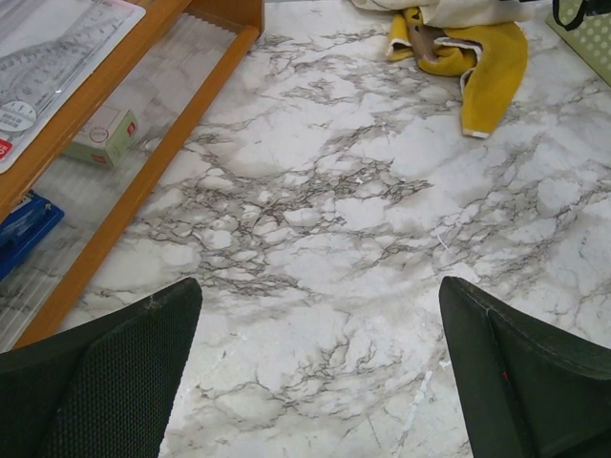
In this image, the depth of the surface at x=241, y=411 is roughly 37.5cm.
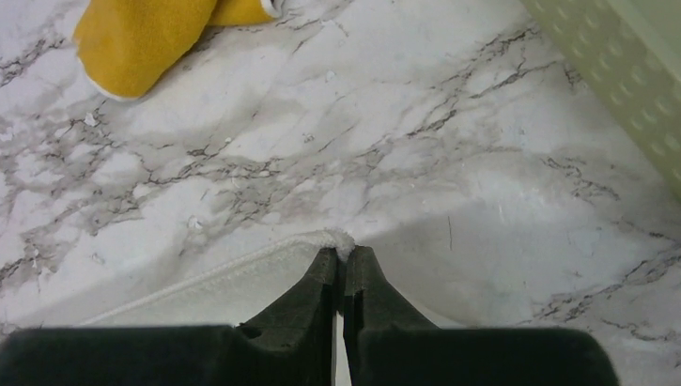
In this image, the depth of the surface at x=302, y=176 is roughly 25.4cm.
